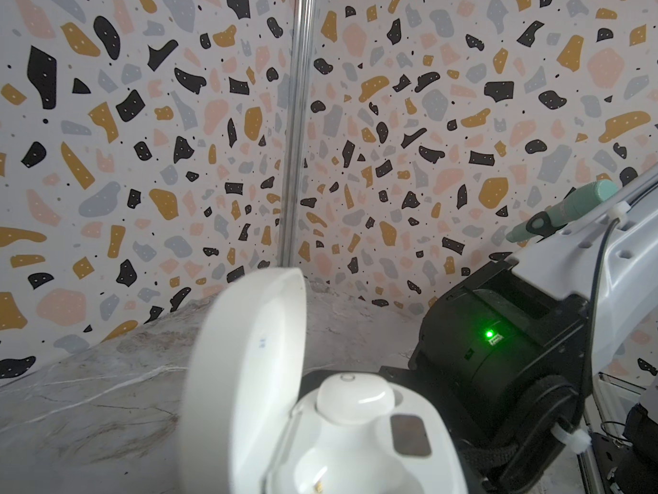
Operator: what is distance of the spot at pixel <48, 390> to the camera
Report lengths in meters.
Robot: Close to 0.435 m.
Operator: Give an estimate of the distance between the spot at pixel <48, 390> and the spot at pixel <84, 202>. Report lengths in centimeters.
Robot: 23.7 cm or so.
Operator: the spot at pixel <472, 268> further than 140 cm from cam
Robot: nope
